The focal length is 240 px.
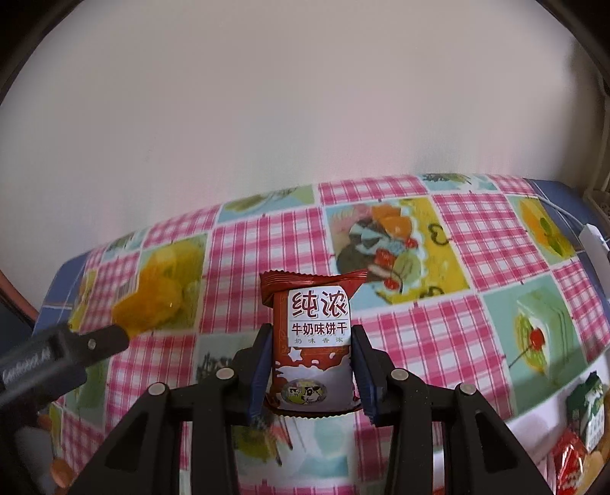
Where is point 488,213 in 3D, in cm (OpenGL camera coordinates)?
(21.3, 6.5, -21.2)

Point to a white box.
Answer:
(541,430)

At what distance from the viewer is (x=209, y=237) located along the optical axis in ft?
0.823

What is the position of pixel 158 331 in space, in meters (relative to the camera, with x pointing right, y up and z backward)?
(-0.154, -0.064, -0.197)

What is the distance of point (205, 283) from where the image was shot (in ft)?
0.719

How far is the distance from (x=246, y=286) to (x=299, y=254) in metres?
0.057

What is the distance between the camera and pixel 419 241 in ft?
0.675

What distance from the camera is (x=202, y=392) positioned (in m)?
0.065

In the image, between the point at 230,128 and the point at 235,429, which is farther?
the point at 230,128

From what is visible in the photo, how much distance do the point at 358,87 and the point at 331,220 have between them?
0.149m

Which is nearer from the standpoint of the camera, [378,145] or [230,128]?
[230,128]

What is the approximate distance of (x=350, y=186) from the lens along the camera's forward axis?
0.259 meters

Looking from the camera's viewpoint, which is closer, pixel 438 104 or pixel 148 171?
pixel 438 104

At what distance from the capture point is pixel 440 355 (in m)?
0.145

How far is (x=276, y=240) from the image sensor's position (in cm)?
23.1

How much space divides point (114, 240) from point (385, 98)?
0.461 metres

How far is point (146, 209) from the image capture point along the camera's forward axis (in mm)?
278

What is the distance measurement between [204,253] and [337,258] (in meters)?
0.143

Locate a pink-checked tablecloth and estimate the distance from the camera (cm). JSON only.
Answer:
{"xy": [488, 236], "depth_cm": 19.7}
